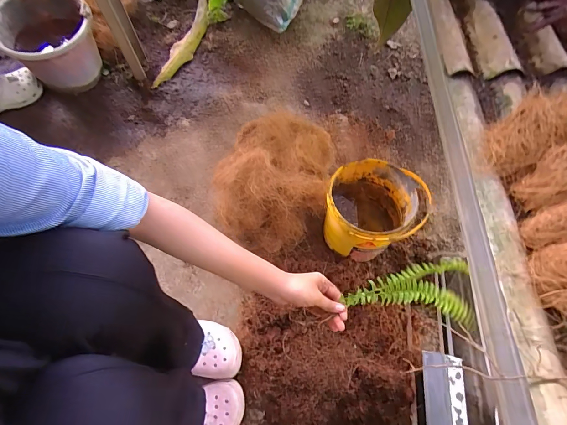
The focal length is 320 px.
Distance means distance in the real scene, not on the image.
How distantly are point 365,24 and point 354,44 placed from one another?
0.104 meters

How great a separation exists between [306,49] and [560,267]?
107.3cm

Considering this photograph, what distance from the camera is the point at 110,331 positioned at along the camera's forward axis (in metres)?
0.315

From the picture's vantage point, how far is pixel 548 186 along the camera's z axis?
0.366 m

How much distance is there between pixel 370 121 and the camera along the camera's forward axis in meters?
1.007

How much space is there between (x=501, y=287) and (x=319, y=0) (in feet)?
4.229

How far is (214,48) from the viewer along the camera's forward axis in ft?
3.811

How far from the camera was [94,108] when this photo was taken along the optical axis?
1.073 meters

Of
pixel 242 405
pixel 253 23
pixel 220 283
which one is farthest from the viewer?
pixel 253 23

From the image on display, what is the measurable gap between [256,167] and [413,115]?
60.0cm

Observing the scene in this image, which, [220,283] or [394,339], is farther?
[220,283]

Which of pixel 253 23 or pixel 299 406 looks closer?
pixel 299 406

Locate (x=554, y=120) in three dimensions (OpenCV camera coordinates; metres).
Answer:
(0.328, -0.112, 0.386)

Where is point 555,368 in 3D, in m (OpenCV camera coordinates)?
(0.267, 0.153, 0.314)

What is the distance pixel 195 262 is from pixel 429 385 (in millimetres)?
503

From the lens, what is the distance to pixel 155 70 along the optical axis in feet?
3.603

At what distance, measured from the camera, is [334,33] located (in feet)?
3.972

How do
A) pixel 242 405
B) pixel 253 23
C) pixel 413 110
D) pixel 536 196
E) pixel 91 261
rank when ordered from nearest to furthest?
1. pixel 91 261
2. pixel 536 196
3. pixel 242 405
4. pixel 413 110
5. pixel 253 23

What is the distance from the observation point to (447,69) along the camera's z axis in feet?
1.683

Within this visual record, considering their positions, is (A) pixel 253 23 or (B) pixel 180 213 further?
(A) pixel 253 23

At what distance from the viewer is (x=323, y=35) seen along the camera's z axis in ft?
3.961

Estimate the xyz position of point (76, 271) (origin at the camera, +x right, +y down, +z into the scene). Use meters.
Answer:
(-0.180, 0.051, 0.278)

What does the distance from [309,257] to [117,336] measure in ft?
1.704
